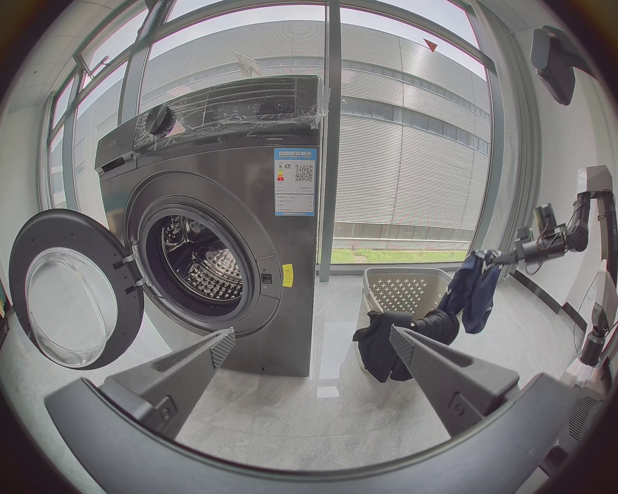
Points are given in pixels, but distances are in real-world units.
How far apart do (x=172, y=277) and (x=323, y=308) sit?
728 mm

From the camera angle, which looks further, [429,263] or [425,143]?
[429,263]

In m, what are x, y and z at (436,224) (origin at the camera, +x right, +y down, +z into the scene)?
(1.019, -0.176, 1.126)

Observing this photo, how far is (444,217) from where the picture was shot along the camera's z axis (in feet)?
3.616

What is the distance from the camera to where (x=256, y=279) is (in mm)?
344

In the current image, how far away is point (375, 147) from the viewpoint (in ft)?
2.963

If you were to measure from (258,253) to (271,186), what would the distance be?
0.434 ft

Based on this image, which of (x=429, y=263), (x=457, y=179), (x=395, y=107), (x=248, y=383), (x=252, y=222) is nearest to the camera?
(x=252, y=222)

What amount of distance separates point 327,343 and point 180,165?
797 millimetres

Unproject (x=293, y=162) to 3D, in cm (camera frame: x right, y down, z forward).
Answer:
(-2.5, -13.0, 24.2)

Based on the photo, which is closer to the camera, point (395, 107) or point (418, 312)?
point (418, 312)

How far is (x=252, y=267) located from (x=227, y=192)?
0.155m

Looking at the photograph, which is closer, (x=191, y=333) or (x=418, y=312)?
(x=191, y=333)

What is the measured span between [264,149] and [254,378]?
0.721 metres

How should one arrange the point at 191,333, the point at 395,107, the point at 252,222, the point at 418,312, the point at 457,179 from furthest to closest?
1. the point at 457,179
2. the point at 395,107
3. the point at 418,312
4. the point at 191,333
5. the point at 252,222

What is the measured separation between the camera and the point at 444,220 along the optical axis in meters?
1.112

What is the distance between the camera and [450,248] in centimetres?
122.9

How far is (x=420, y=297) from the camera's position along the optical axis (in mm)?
641

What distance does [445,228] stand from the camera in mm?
1147

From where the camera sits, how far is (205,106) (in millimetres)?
196

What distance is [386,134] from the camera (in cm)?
86.7

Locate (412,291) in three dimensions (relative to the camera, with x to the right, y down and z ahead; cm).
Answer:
(44.7, 19.6, 63.7)

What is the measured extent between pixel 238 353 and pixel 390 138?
1342 millimetres
